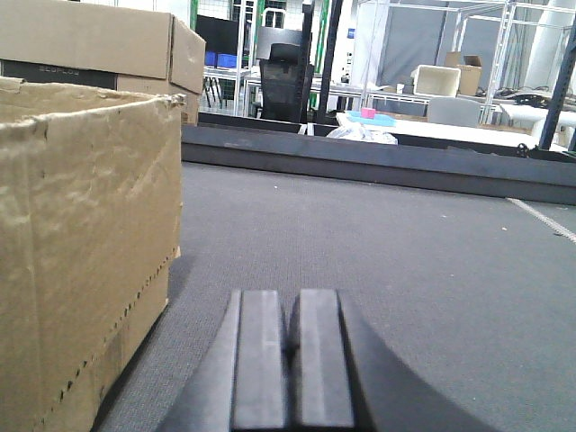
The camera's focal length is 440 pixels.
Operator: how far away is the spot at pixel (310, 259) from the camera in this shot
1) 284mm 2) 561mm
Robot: 2) 561mm
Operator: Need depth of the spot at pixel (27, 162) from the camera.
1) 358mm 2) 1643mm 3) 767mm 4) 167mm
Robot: 4) 167mm
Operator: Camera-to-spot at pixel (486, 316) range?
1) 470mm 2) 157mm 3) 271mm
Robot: 1) 470mm
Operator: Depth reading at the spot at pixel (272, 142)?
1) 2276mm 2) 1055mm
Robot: 2) 1055mm
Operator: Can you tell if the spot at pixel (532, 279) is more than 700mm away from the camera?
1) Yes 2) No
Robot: 2) No
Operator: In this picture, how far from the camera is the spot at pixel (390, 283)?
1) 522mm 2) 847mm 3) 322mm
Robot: 1) 522mm
